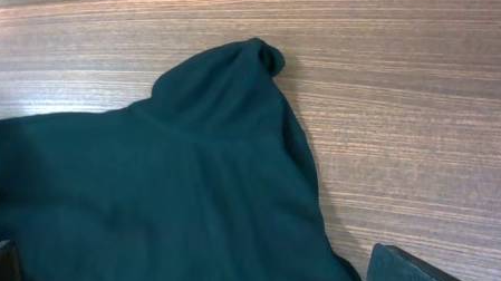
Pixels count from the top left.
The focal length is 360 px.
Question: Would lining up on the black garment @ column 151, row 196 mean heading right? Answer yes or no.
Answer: no

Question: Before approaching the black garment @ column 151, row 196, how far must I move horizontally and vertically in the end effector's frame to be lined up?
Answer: 50 millimeters to the left / 131 millimeters down

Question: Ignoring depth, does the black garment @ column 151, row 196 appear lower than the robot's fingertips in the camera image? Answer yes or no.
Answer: no

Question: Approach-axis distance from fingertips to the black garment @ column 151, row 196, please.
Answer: 214 millimeters

